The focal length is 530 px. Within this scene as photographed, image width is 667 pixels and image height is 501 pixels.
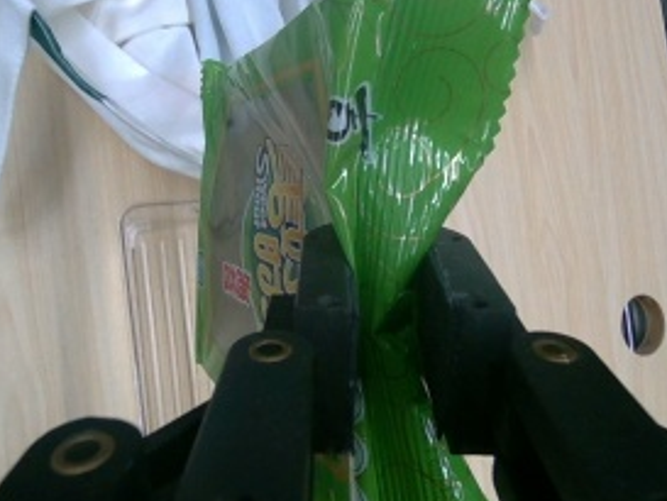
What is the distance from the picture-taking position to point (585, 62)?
16.98 inches

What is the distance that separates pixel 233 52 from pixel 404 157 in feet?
0.85

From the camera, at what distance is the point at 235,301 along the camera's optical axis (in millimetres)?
170

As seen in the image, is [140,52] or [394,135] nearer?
[394,135]

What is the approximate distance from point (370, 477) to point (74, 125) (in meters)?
0.28

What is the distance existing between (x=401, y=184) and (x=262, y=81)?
0.07 m

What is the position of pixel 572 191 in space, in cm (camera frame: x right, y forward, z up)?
(19.0, 41.7, 4.7)

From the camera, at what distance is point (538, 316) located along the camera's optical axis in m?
0.40

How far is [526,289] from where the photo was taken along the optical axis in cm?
39.6

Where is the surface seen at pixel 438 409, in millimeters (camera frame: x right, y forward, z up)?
(15, 79, -23)

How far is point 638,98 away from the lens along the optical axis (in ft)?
1.47

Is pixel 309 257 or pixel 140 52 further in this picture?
pixel 140 52

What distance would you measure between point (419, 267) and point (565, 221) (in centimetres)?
36.6

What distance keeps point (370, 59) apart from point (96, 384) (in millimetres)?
278

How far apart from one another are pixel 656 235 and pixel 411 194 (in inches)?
17.63

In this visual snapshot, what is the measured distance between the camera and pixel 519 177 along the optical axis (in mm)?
401

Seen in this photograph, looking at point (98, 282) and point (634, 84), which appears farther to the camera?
point (634, 84)

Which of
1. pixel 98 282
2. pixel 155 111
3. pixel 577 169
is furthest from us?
pixel 577 169

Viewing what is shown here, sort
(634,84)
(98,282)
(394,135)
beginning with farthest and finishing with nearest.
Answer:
(634,84) > (98,282) > (394,135)

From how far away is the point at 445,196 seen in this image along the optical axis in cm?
8.1

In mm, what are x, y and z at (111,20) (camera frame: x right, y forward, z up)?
(-127, 299, 132)

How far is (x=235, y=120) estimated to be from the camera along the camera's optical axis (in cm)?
16.4

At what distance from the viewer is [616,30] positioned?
0.45 m
